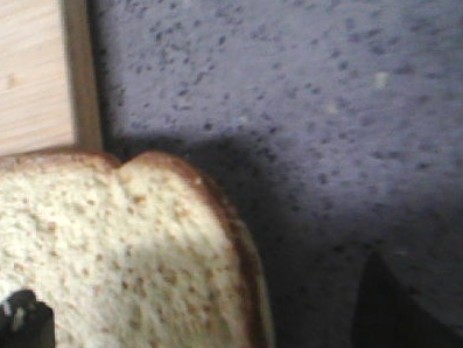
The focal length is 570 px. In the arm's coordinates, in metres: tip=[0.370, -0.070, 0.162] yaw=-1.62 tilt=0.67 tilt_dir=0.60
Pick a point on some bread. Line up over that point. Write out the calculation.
Bread: at (140, 258)
Going straight down, the gripper lands at: (245, 317)
Gap right in the picture ≈ -0.028 m
Gap up in the picture ≈ 0.015 m
Picture right, in the arm's axes = (cos(yaw), sin(yaw)) = (cos(-1.62), sin(-1.62)) = (-0.049, -0.999)
Picture up, in the arm's axes = (-sin(yaw), cos(yaw)) = (0.999, -0.049)
Move = gap right · picture right + gap up · picture up = -0.028 · (-0.049, -0.999) + 0.015 · (0.999, -0.049) = (0.016, 0.027) m
New position = tip + move = (0.370, -0.070) + (0.016, 0.027) = (0.386, -0.043) m
Length of the move = √(0.016² + 0.027²) = 0.031 m
Already lined up (within 0.02 m)? 0.031 ≥ 0.02, so no
